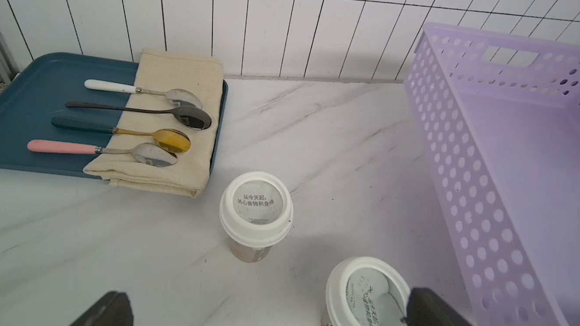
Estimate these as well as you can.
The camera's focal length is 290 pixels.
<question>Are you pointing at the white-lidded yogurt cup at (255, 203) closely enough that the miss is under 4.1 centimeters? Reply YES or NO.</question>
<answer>NO</answer>
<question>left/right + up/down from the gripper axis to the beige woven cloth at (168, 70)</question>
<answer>Shift 14.4 centimeters left and 4.0 centimeters down.</answer>
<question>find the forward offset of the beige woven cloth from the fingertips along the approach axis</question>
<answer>40.1 centimeters forward.</answer>
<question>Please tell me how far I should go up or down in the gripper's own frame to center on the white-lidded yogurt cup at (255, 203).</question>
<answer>The gripper should go 9.9 centimeters down.</answer>
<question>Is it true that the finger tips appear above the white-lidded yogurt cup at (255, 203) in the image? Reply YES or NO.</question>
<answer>NO.</answer>
